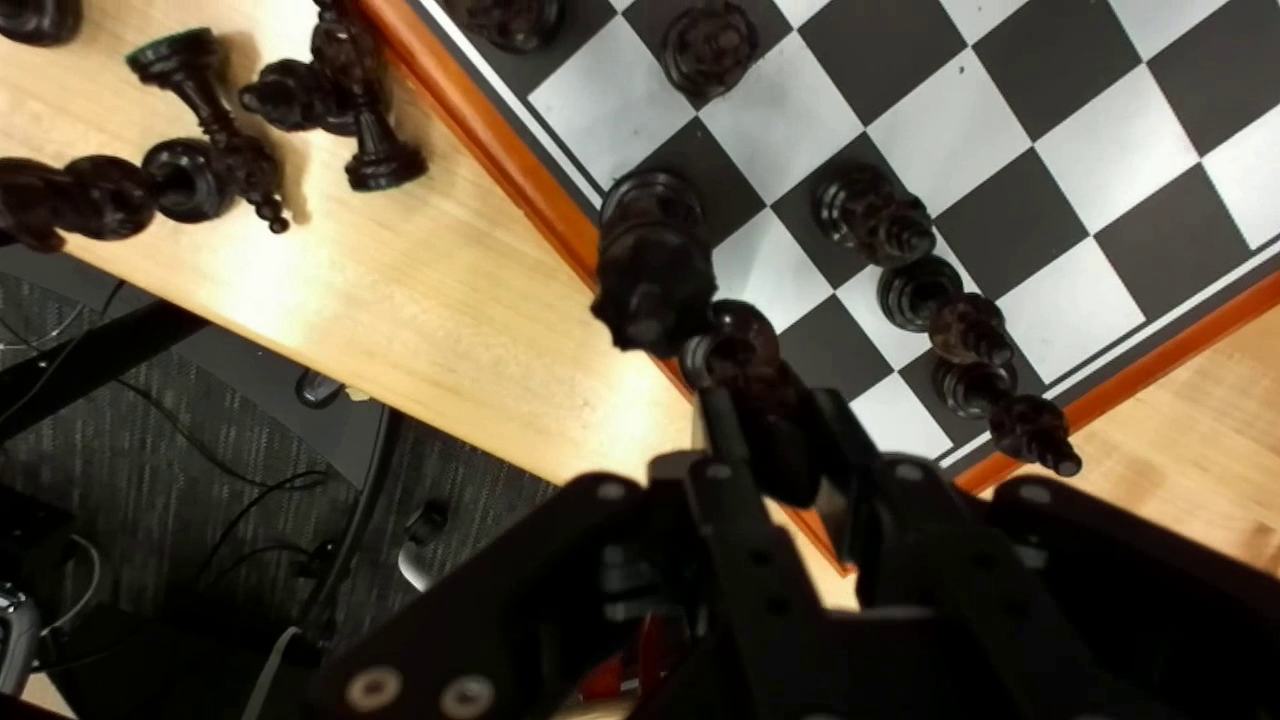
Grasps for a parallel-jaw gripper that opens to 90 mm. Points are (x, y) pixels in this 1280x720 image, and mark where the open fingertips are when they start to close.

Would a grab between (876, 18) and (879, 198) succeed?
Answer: No

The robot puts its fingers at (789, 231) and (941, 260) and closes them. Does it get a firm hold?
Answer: Yes

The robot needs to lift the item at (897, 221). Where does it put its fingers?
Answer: [[791, 241], [966, 206]]

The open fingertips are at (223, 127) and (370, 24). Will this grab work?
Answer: Yes

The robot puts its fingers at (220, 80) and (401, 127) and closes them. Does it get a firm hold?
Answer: Yes

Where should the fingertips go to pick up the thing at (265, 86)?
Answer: [[217, 73], [405, 119]]

